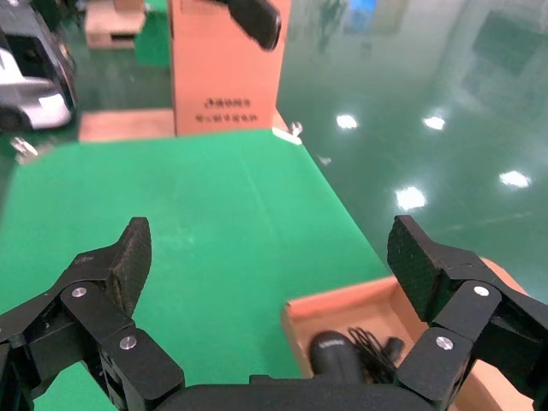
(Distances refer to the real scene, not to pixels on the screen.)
distance from point (44, 179) to point (192, 163) is roughly 27.8 cm
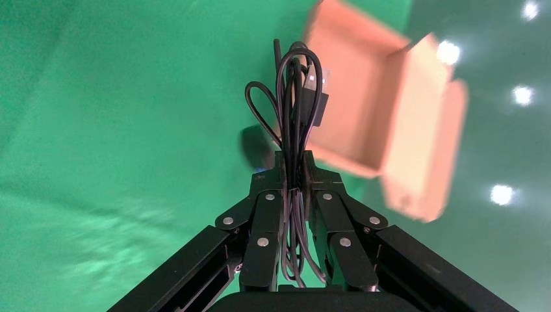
distance from point (354, 81) to point (422, 269) is roughly 45.8 cm
